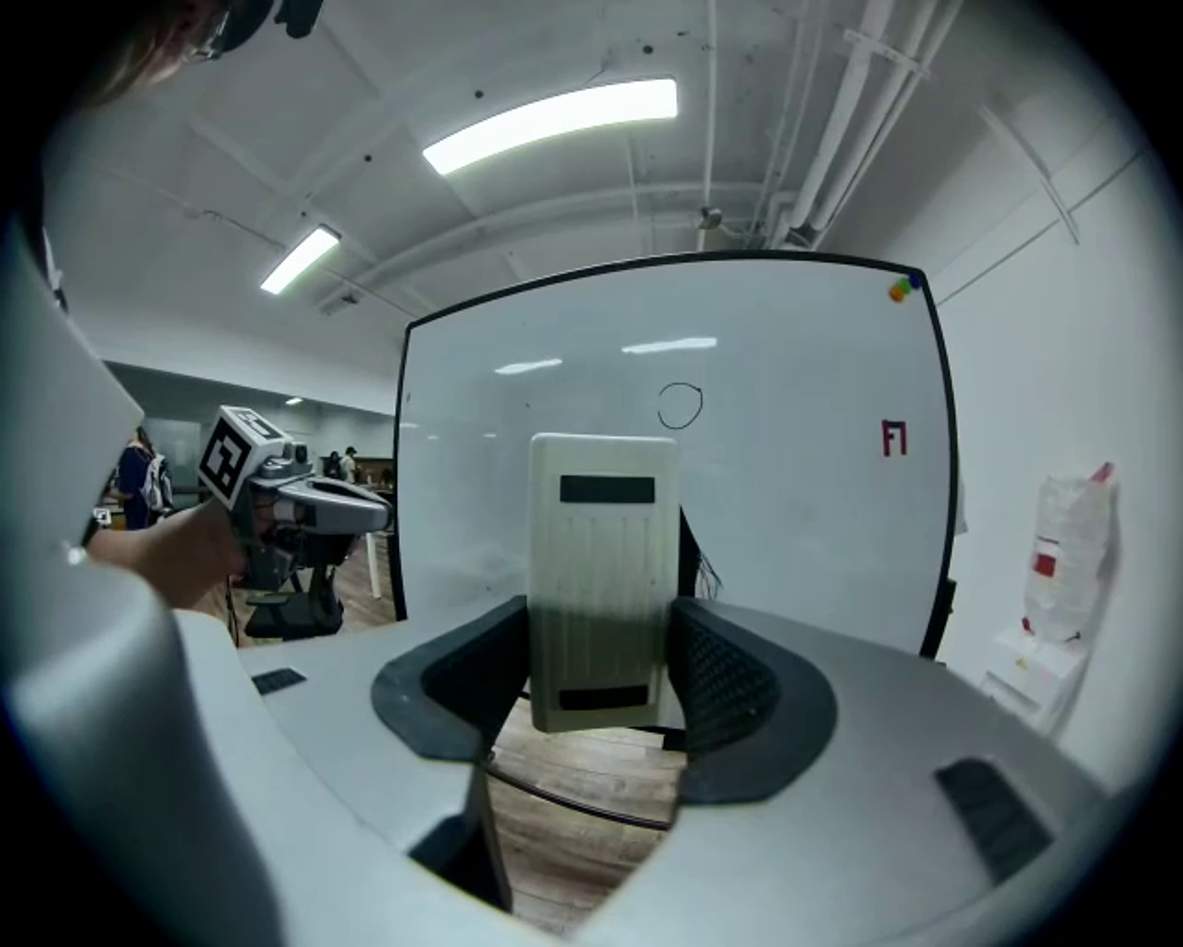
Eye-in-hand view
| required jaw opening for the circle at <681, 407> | 3 inches |
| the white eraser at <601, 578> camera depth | 4 inches |
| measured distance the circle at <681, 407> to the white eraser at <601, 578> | 16 inches |
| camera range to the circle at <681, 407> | 17 inches |
